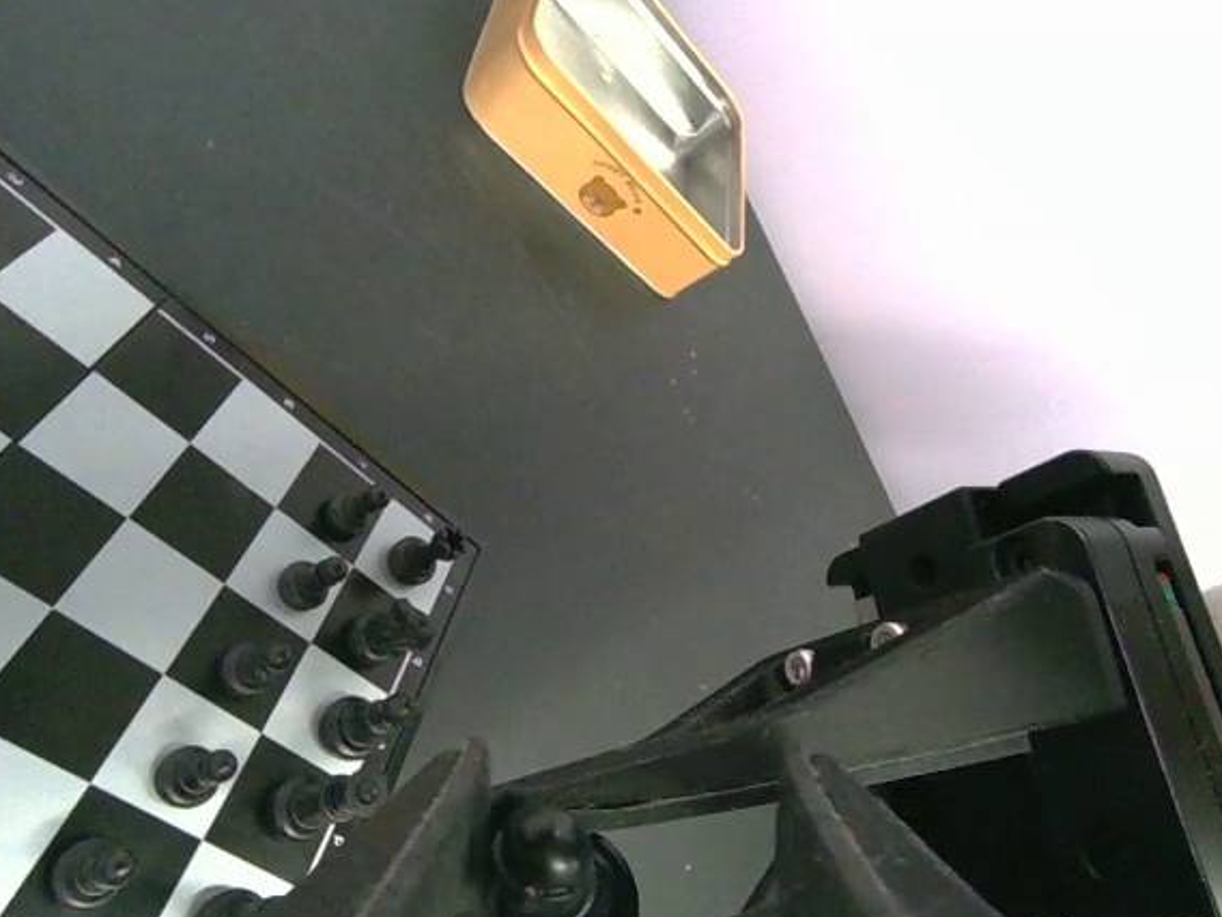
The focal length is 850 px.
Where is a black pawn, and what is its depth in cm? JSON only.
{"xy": [306, 584], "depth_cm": 25.6}
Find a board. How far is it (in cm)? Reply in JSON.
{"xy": [138, 478], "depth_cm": 23.7}
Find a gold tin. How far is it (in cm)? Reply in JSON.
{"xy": [659, 181], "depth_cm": 47.3}
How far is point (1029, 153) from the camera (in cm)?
65.5
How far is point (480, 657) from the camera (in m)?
0.330
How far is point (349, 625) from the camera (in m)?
0.272
